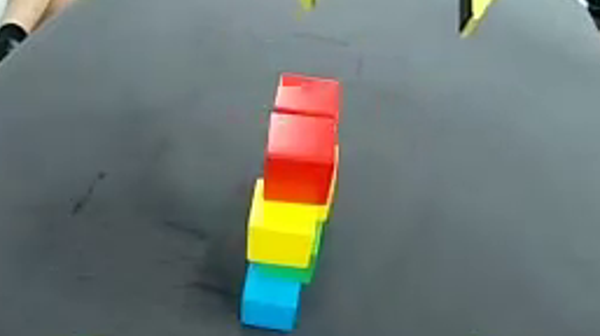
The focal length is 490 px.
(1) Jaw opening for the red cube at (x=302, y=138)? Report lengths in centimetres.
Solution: Roughly 2.9 centimetres
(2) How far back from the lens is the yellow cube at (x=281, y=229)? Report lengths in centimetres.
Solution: Roughly 22.0 centimetres
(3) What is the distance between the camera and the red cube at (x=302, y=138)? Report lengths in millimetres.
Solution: Roughly 219 millimetres
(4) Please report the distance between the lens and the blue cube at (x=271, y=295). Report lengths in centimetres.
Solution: Roughly 26.1 centimetres
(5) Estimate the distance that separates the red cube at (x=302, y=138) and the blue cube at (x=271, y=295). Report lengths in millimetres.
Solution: Roughly 93 millimetres
